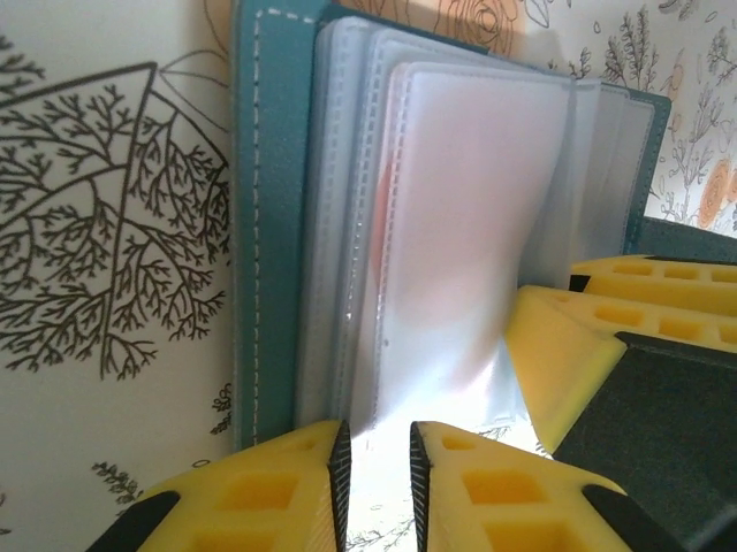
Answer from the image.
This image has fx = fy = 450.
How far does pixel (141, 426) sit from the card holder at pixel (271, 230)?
41 mm
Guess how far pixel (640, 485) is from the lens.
96 mm
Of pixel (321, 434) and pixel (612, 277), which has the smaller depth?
pixel (321, 434)
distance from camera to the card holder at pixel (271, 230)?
72 mm
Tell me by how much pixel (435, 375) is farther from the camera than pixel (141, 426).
33 mm
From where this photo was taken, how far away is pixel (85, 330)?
67 mm
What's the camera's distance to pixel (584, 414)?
100 mm
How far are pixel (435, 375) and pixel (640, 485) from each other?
50 mm
